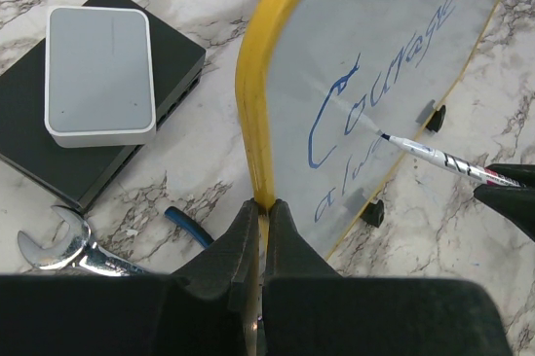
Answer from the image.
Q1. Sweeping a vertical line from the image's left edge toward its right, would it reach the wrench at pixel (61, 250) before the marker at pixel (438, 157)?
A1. yes

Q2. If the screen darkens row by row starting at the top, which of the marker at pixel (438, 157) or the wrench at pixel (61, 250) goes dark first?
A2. the marker

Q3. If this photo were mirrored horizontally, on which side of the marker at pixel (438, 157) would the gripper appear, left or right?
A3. right

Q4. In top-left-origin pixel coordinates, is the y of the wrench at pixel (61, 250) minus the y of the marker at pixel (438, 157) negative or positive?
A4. positive

